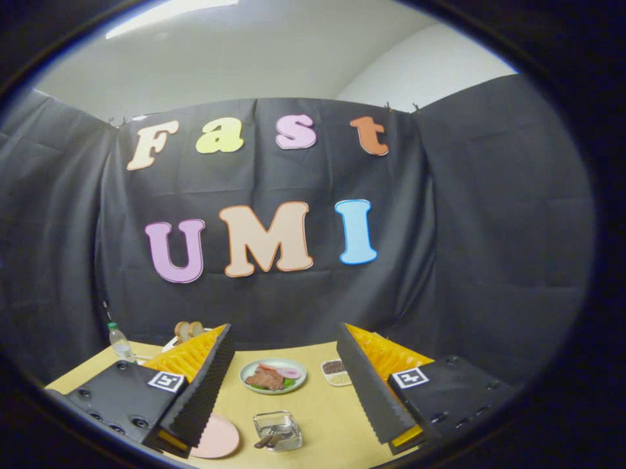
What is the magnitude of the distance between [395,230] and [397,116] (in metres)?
0.748

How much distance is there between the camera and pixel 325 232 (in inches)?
34.43

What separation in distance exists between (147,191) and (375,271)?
1116 mm

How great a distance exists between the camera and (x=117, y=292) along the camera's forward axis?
26.11 inches

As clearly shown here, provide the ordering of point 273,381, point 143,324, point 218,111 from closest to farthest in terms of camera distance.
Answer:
point 273,381
point 143,324
point 218,111

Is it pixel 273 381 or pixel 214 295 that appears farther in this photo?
pixel 214 295

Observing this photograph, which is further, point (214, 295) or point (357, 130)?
point (357, 130)

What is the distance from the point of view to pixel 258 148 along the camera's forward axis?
863mm

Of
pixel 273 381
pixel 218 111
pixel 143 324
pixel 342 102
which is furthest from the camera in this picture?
pixel 342 102

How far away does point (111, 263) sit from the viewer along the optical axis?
66.7 centimetres

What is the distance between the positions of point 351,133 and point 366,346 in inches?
42.25

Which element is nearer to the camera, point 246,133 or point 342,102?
point 246,133

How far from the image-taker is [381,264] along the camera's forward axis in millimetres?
882

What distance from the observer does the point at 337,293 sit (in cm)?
85.4

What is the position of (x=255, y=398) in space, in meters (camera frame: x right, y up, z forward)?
(-0.139, -0.519, 0.397)

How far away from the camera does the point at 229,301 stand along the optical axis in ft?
2.551

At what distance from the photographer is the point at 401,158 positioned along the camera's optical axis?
0.944 meters

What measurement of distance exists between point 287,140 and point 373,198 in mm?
498

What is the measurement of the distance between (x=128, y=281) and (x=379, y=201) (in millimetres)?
1245

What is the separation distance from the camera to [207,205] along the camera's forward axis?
0.802 meters

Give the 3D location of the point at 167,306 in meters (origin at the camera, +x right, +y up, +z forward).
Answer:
(-0.628, -0.360, 0.721)

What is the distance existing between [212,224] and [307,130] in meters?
0.662

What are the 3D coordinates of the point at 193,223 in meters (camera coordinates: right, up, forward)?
(-0.491, 0.056, 0.784)
